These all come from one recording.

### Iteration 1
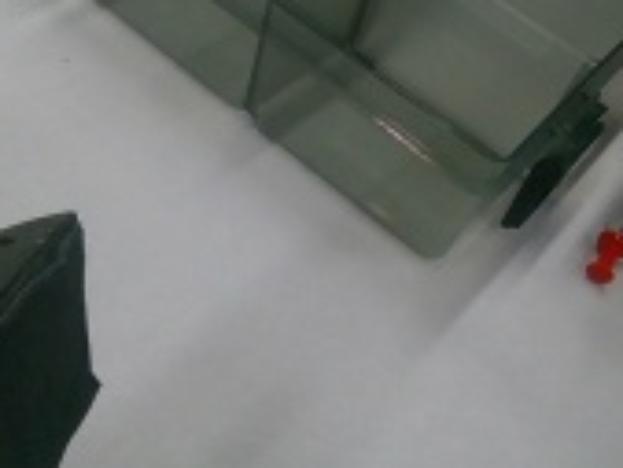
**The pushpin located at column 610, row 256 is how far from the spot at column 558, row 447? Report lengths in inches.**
Close to 2.2 inches.

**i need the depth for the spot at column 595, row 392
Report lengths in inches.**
Approximately 7.5 inches.


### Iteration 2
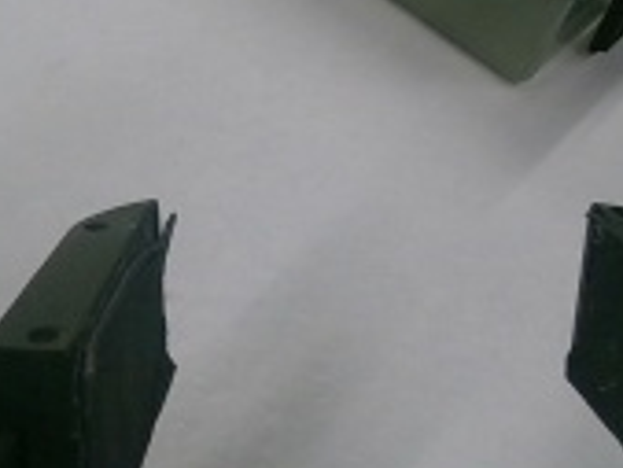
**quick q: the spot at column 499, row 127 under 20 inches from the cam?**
Yes.

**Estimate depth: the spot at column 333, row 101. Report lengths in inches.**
Looks like 7.7 inches.

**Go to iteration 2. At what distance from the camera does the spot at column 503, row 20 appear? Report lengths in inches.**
That's 7.6 inches.

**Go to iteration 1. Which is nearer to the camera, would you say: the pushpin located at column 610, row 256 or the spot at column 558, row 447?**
The spot at column 558, row 447 is nearer the lens.

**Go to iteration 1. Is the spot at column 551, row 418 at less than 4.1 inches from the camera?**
No.

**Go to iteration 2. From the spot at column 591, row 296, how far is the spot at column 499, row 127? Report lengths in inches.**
I get 4.1 inches.

